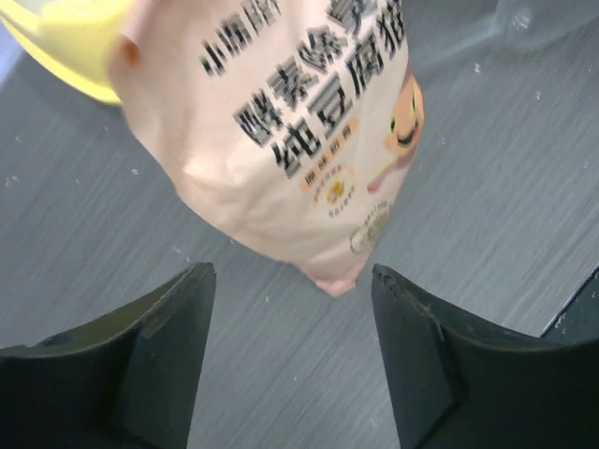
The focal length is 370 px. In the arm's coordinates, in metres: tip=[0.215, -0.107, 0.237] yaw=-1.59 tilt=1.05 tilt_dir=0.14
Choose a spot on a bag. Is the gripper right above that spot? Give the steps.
Bag: at (277, 111)
Spot straight below the gripper: (350, 277)
Error right in the picture ≈ -0.017 m
Error up in the picture ≈ 0.085 m
Picture right, in the arm's axes = (cos(yaw), sin(yaw)) = (cos(-1.59), sin(-1.59)) = (-0.019, -1.000)
Picture up, in the arm's axes = (-sin(yaw), cos(yaw)) = (1.000, -0.019)
Move = error right × picture right + error up × picture up = -0.017 × (-0.019, -1.000) + 0.085 × (1.000, -0.019) = (0.085, 0.015) m
Goal = tip + move = (0.215, -0.107) + (0.085, 0.015) = (0.300, -0.092) m
Distance to move = √(0.085² + 0.015²) = 0.086 m
Lined up (within 0.02 m)? 0.086 ≥ 0.02, so no
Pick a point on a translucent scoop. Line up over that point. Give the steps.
Translucent scoop: at (522, 25)
Spot straight below the gripper: (350, 277)
Error right in the picture ≈ 0.172 m
Error up in the picture ≈ 0.244 m
Picture right, in the arm's axes = (cos(yaw), sin(yaw)) = (cos(-1.59), sin(-1.59)) = (-0.019, -1.000)
Picture up, in the arm's axes = (-sin(yaw), cos(yaw)) = (1.000, -0.019)
Move = error right × picture right + error up × picture up = 0.172 × (-0.019, -1.000) + 0.244 × (1.000, -0.019) = (0.241, -0.177) m
Goal = tip + move = (0.215, -0.107) + (0.241, -0.177) = (0.456, -0.284) m
Distance to move = √(0.241² + (-0.177)²) = 0.299 m
Lined up before the move (within 0.02 m)? 0.299 ≥ 0.02, so no
